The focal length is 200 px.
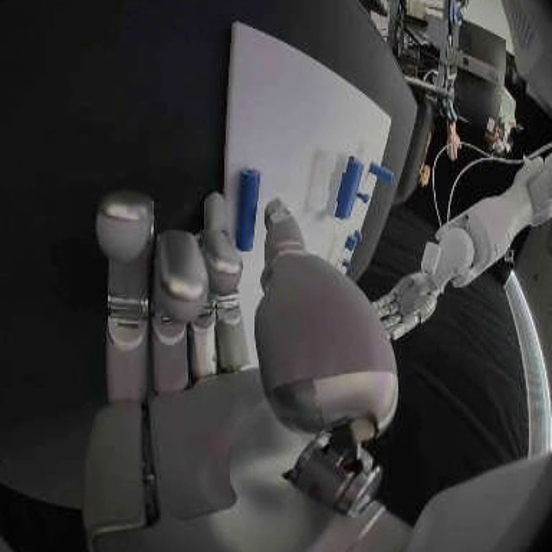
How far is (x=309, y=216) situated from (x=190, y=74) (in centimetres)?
17.0

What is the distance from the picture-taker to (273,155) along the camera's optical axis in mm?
139

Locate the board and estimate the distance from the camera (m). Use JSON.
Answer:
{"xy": [298, 99], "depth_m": 0.129}

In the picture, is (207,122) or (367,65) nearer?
(207,122)

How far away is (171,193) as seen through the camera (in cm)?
10.2

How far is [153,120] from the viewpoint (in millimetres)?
74

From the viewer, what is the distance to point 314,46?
0.388 ft

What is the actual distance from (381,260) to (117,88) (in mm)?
1886

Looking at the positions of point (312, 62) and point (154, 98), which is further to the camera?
point (312, 62)

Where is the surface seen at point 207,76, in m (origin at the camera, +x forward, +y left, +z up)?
(0.082, 0.036, 0.091)

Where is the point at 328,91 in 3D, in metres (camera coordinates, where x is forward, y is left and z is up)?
(0.147, -0.054, 0.136)

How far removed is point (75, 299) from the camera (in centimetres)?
8.1

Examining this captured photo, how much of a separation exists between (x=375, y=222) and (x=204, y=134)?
1.957 feet

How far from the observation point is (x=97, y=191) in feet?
0.225

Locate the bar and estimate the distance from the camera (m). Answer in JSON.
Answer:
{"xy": [249, 210], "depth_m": 0.129}

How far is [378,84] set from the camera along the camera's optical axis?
0.718 ft

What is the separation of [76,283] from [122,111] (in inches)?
3.51

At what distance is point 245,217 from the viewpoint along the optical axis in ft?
0.431

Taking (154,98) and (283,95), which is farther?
(283,95)
